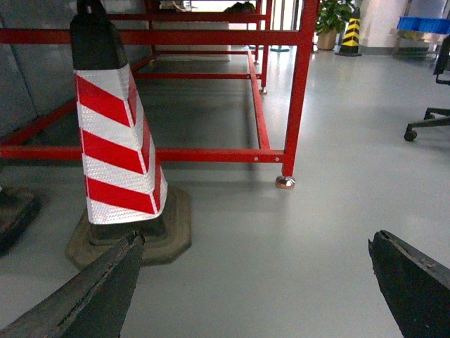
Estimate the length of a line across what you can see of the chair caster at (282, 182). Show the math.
Real size ≈ 7.7 cm
Opposite edges: (275, 182), (294, 182)
Size in pixels = 294 − 275 = 19 px
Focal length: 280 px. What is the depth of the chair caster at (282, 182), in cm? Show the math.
Distance from the camera = focal length × real size / size in pixels = 280 × 7.7 / 19 = 113.5 cm
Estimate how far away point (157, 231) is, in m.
0.849
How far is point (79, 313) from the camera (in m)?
0.068
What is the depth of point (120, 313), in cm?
8.7
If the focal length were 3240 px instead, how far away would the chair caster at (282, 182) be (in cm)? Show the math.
Distance from the camera = focal length × real size / size in pixels = 3240 × 7.7 / 19 = 1313.1 cm
